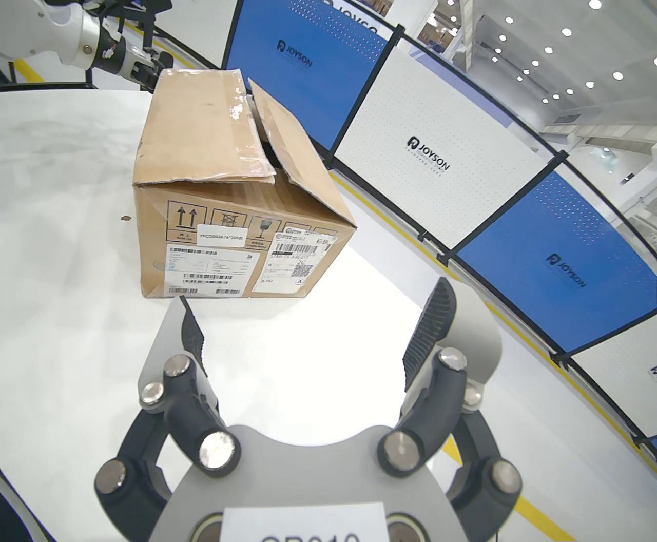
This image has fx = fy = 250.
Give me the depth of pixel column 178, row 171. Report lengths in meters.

Pixel column 178, row 171 lies at roughly 0.213 meters from the camera.

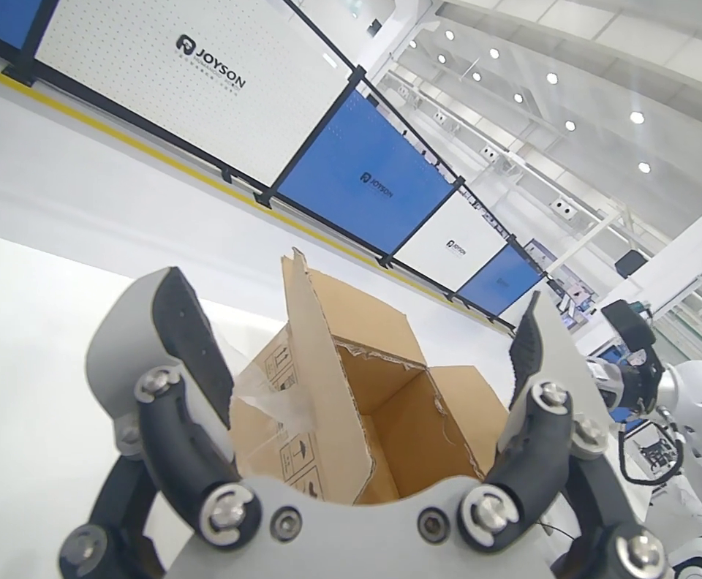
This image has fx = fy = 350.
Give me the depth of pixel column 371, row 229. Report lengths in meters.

Pixel column 371, row 229 lies at roughly 3.276 meters from the camera.

